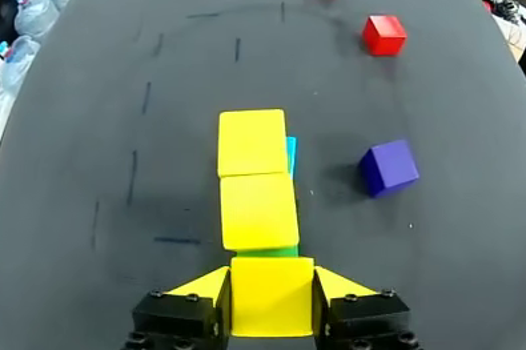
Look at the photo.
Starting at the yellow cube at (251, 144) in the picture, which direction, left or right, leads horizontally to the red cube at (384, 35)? right
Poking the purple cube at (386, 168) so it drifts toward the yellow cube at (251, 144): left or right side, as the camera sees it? right
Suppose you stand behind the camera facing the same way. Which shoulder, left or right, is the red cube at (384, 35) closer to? right
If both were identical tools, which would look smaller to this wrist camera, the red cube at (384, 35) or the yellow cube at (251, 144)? the red cube
